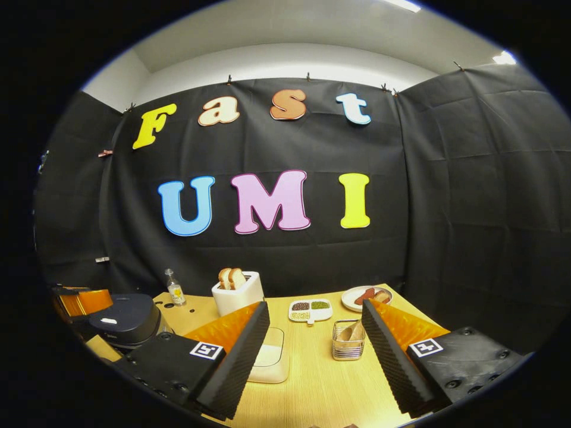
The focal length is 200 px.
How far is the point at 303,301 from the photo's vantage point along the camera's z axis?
0.702m

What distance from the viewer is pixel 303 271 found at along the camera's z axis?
89.8cm

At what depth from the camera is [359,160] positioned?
959 mm

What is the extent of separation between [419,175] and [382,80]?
1.047 meters

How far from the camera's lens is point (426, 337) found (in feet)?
0.195

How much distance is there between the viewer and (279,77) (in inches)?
35.75

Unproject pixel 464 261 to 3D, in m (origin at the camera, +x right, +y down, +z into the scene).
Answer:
(0.904, 0.277, 0.624)

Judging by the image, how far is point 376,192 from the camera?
959 millimetres

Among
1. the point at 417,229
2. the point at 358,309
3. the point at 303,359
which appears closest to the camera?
the point at 303,359

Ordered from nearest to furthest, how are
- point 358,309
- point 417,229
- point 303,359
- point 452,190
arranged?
point 303,359
point 358,309
point 452,190
point 417,229

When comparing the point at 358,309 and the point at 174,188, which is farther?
the point at 174,188

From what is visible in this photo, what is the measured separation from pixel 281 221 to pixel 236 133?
0.556 meters

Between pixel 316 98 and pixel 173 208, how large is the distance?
1.048 metres

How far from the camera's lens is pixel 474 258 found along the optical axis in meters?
0.566

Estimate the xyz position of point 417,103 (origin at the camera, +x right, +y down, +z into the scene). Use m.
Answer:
(0.881, -0.919, 0.880)

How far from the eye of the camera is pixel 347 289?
3.033 ft

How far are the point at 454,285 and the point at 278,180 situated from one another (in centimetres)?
114.2

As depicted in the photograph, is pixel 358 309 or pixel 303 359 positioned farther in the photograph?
pixel 358 309

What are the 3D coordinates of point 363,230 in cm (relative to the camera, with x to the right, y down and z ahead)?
(40.6, 9.8, 94.2)

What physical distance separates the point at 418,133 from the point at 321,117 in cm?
65.9

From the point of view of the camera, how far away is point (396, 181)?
3.214ft

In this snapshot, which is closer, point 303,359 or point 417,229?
point 303,359

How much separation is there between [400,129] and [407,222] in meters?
0.746
